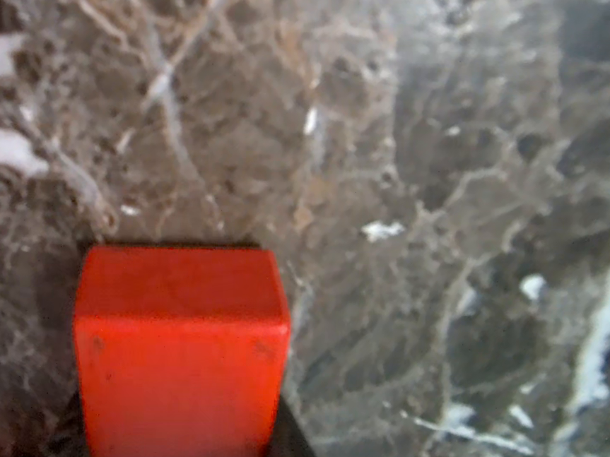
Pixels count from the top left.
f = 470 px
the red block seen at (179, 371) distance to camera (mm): 67
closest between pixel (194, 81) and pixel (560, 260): pixel (194, 81)
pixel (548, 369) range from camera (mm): 113
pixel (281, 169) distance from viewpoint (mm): 72
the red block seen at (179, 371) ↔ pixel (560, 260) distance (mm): 66
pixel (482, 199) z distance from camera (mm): 83
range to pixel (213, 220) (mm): 75
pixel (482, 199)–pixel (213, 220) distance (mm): 42
